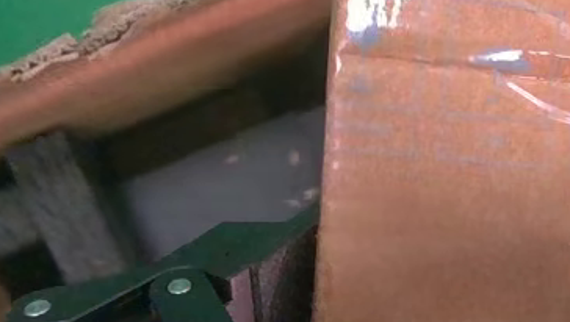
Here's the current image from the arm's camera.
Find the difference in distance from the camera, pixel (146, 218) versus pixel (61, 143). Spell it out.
Twelve centimetres.
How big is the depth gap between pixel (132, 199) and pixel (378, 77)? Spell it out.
Forty-eight centimetres.
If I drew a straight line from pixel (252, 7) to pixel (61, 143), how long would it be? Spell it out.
Seventeen centimetres.
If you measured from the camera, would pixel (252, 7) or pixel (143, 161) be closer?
Pixel (252, 7).
